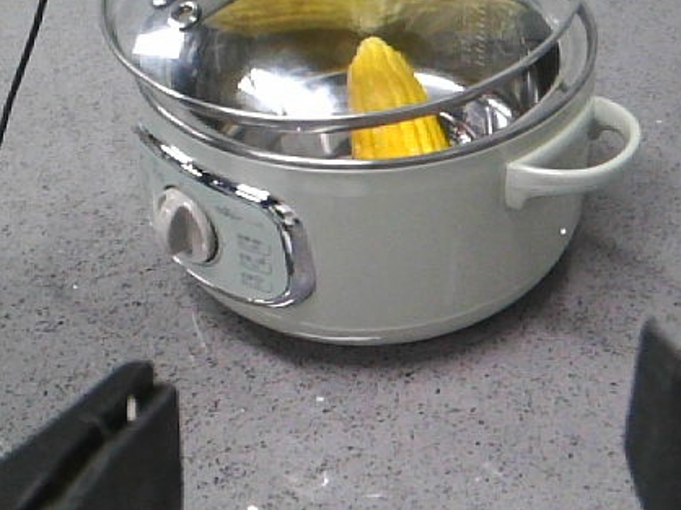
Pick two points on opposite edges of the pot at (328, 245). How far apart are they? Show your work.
True size ≈ 22.3 cm
Edge pixels: (143, 170), (594, 58)
Size in pixels = √((594 − 143)² + (170 − 58)²) = 465 px
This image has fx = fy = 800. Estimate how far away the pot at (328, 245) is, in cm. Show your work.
Depth = focal length × true size ÷ size in pixels = 800 × 22.3 ÷ 465 = 38.4 cm
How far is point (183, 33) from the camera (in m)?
0.439
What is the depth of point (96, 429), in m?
0.092
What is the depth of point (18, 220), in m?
0.515
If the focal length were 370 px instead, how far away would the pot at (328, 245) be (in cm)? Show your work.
Depth = focal length × true size ÷ size in pixels = 370 × 22.3 ÷ 465 = 17.7 cm
